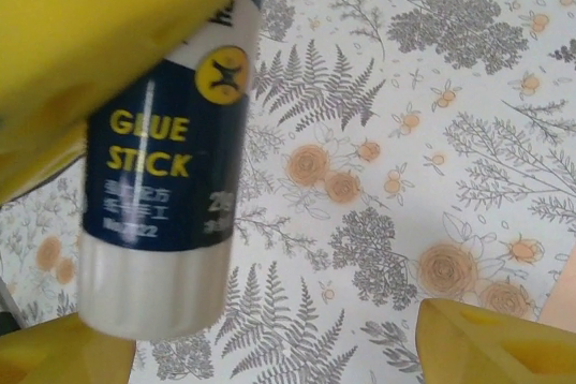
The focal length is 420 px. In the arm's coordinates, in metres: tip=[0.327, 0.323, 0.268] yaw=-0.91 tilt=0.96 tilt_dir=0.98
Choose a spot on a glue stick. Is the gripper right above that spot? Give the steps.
Glue stick: pixel (165, 142)
Where the gripper would land: (275, 322)
Offset right in the image ≈ 0.008 m, after correcting for the viewing angle (in raw pixels, the point is left of the landing spot)
Offset up in the image ≈ 0.018 m
Image right, in the arm's axes = (cos(yaw), sin(yaw)) = (cos(-0.91), sin(-0.91)) = (0.614, -0.790)
Image up, in the arm's axes = (-sin(yaw), cos(yaw)) = (0.790, 0.614)
Move = offset right × image right + offset up × image up = 0.008 × (0.614, -0.790) + 0.018 × (0.790, 0.614) = (0.019, 0.005) m
Goal = tip + move = (0.327, 0.323) + (0.019, 0.005) = (0.346, 0.328) m
Distance to move = √(0.019² + 0.005²) = 0.01965 m
Lined up (within 0.02 m)? 0.01965 < 0.02, so yes
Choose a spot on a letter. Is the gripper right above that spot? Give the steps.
Letter: pixel (120, 126)
Where the gripper would land: (275, 322)
Offset right in the image ≈ 0.003 m
Offset up in the image ≈ 0.020 m
Image right, in the arm's axes = (cos(yaw), sin(yaw)) = (cos(-0.91), sin(-0.91)) = (0.614, -0.790)
Image up, in the arm's axes = (-sin(yaw), cos(yaw)) = (0.790, 0.614)
Move = offset right × image right + offset up × image up = 0.003 × (0.614, -0.790) + 0.020 × (0.790, 0.614) = (0.018, 0.010) m
Goal = tip + move = (0.327, 0.323) + (0.018, 0.010) = (0.345, 0.333) m
Distance to move = √(0.018² + 0.010²) = 0.021 m
Lined up (within 0.02 m)? 0.021 ≥ 0.02, so no
